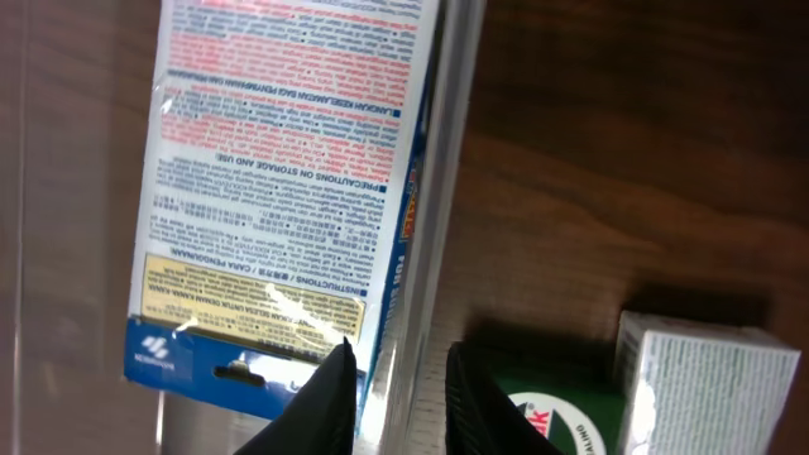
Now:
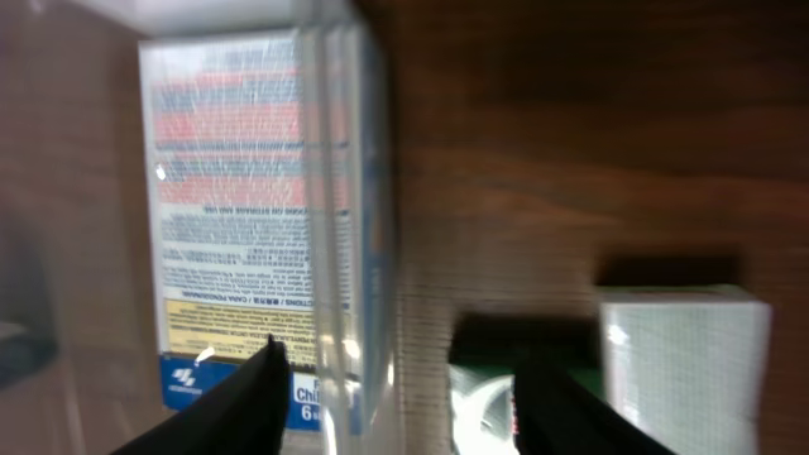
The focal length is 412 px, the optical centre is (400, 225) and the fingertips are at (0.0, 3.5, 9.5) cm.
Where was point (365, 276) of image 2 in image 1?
[391, 262]
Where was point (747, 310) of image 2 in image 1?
[786, 357]
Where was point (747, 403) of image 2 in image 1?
[764, 450]
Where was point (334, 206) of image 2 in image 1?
[374, 179]
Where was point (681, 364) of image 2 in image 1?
[708, 403]
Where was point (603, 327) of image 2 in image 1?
[633, 354]
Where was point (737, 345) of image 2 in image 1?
[767, 391]
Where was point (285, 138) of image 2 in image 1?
[334, 90]
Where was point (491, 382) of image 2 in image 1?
[514, 398]
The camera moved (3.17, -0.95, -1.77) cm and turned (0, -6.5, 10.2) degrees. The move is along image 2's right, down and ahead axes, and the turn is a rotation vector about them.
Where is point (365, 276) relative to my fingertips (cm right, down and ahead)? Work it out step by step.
Match in image 1: (391, 262)
Lens distortion: small
Without the rotation = (391, 262) rotated by (0, 6.5, -10.2) degrees = (444, 259)
Disparity in x = 444 - 365 = 79 px
Pixels from centre = 444 - 400 = 44 px
Depth = (focal length * move right - pixels from centre * move ahead) / disparity = (412 * 3.17 - 44 * (-1.77)) / 79 = (1306.04 - (-77.88)) / 79 = 1383.92 / 79 = 17.5 cm
Right of the camera = (x - centre x) * depth / focal length = (365 - 400) * 17.5 / 412 = -1.5 cm
Down from the camera = (y - centre y) * depth / focal length = (276 - 225) * 17.5 / 412 = 2.2 cm
From the fingertips = (right, down, depth) - fingertips = (-1.5, 2.2, 17.5) - (0.0, 3.5, 9.5) = (-1.5, -1.3, 8.0) cm
Between the fingers? no
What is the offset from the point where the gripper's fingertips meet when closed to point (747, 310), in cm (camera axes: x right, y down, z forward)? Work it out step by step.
Match in image 1: (786, 357)
Lens distortion: small
Without the rotation = (786, 357) rotated by (0, 6.5, -10.2) degrees = (905, 290)
Disparity in x = 905 - 747 = 158 px
Pixels from centre = 905 - 400 = 505 px
Depth = (focal length * move right - pixels from centre * move ahead) / disparity = (412 * 3.17 - 505 * (-1.77)) / 158 = (1306.04 - (-893.85)) / 158 = 2199.89 / 158 = 13.9 cm
Right of the camera ≈ 11.9 cm
Down from the camera ≈ 2.9 cm
From the fingertips = (right, down, depth) - fingertips = (11.9, 2.9, 13.9) - (0.0, 3.5, 9.5) = (11.9, -0.6, 4.4) cm
Between the fingers? no
